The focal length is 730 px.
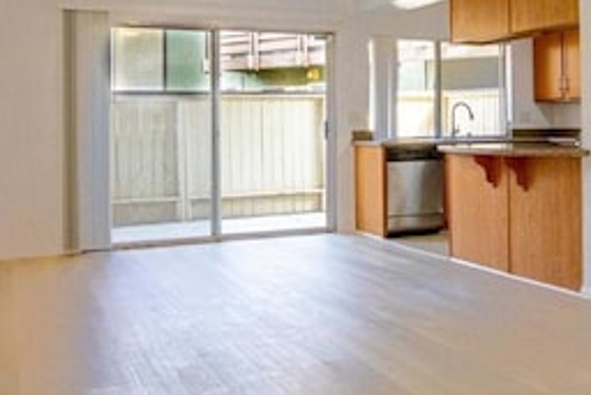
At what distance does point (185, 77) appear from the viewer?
694cm

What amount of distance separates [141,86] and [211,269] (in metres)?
2.19

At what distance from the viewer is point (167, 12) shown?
21.3ft

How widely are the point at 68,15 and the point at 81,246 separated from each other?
196cm

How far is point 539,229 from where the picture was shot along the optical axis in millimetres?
4762

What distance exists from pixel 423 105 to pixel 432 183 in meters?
1.11

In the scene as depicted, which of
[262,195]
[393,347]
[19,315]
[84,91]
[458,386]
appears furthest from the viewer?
[262,195]

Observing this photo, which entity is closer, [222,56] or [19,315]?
[19,315]

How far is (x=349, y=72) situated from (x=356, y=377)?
4.60 metres

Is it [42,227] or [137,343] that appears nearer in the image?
[137,343]

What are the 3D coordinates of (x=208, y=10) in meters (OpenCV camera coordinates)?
(-0.77, -1.69, 6.57)

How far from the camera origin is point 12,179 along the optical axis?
6.29m

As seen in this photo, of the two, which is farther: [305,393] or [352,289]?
[352,289]

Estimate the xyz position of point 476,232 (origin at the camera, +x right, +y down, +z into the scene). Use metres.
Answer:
(1.35, 0.25, 5.40)

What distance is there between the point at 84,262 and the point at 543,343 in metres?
3.84

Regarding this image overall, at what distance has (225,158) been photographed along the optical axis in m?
7.34

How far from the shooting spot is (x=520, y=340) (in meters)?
3.49

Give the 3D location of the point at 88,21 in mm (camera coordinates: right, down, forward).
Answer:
(-1741, -1508, 6335)

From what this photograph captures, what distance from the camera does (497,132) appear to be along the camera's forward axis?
7.62 meters

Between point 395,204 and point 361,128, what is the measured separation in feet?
2.83

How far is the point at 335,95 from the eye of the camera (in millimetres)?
7198

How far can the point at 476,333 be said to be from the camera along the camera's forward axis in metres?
3.63

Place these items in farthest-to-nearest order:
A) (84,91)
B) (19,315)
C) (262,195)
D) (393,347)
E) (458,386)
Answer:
(262,195)
(84,91)
(19,315)
(393,347)
(458,386)
